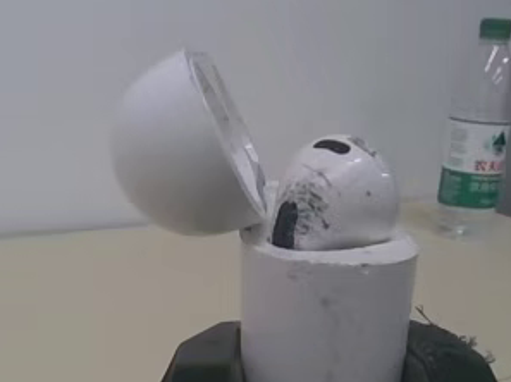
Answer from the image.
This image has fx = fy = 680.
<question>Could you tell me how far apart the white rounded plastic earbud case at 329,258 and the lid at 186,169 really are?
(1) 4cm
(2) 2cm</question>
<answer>2</answer>
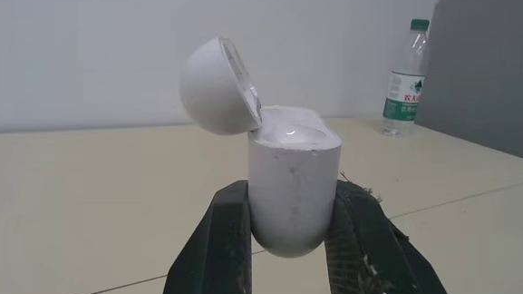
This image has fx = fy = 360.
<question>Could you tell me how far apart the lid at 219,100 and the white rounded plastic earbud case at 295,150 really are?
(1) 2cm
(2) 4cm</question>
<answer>1</answer>
